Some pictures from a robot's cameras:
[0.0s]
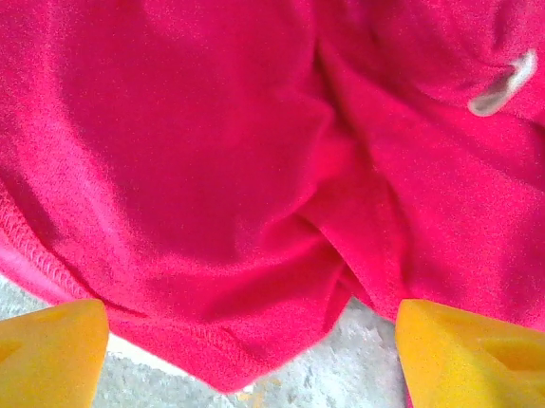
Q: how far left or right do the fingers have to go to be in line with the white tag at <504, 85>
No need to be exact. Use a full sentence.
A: Taken left-right from the claw, the white tag at <504, 85> is located 3 inches to the right.
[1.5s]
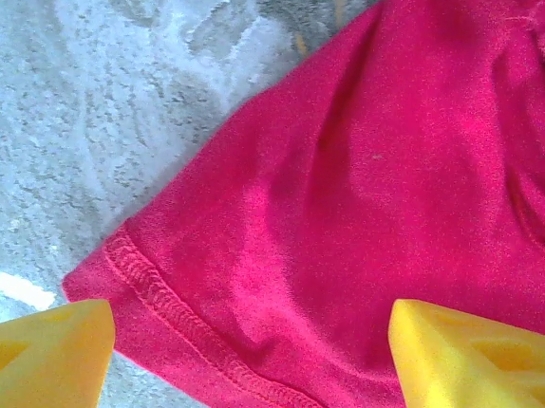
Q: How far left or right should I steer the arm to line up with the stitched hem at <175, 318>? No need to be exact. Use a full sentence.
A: The side-to-side move that centers the gripper on the stitched hem at <175, 318> is 1 inch to the left.
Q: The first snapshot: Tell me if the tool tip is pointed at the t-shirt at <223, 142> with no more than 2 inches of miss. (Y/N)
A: Y
